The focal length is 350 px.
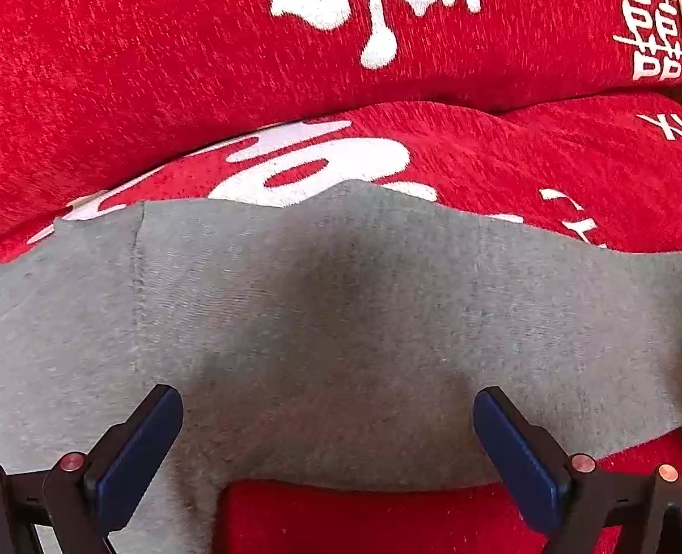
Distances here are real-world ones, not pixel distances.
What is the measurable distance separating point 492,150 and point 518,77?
94mm

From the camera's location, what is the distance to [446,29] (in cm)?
21.0

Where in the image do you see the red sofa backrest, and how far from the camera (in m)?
(153, 42), 0.169 m

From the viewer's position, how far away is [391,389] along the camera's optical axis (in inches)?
5.07

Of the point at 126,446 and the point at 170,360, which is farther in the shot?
the point at 170,360

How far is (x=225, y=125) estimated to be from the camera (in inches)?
9.79

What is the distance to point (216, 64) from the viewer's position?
19.7 cm

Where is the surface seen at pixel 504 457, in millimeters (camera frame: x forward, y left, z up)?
(83, -48, -51)

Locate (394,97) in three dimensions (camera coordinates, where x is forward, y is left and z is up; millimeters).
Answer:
(260, -45, 149)

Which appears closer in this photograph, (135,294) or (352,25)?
(135,294)

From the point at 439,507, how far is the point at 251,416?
0.080 meters

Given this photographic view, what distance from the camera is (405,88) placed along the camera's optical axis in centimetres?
24.7

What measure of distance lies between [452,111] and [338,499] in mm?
282

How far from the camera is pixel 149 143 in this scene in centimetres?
23.3

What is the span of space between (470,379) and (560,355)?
48mm

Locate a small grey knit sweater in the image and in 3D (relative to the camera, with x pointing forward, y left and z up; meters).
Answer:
[301,320], at (0.147, 0.017, -0.018)

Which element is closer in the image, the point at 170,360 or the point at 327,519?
the point at 327,519

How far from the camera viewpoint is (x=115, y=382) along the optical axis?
14.0 centimetres

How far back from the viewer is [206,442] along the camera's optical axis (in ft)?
0.394

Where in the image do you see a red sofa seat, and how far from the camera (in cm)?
(380, 552), 9.6 cm
